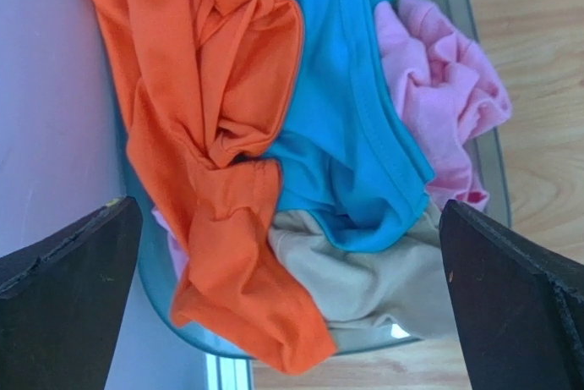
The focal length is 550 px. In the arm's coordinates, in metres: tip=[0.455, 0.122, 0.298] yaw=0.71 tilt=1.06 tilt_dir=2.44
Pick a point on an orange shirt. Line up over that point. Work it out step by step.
Orange shirt: at (202, 76)
Going straight down, the gripper lands at: (375, 224)
Offset right in the picture ≈ -0.108 m
Offset up in the picture ≈ 0.094 m
Picture right, in the arm's axes = (cos(yaw), sin(yaw)) = (cos(0.71), sin(0.71)) = (0.758, 0.652)
Picture up, in the arm's axes = (-sin(yaw), cos(yaw)) = (-0.652, 0.758)
Move = offset right × picture right + offset up × picture up = -0.108 × (0.758, 0.652) + 0.094 × (-0.652, 0.758) = (-0.143, 0.001) m
Goal = tip + move = (0.455, 0.122) + (-0.143, 0.001) = (0.312, 0.123) m
Distance to move = √((-0.143)² + 0.001²) = 0.143 m
Lined up before the move (within 0.02 m)? 0.143 ≥ 0.02, so no
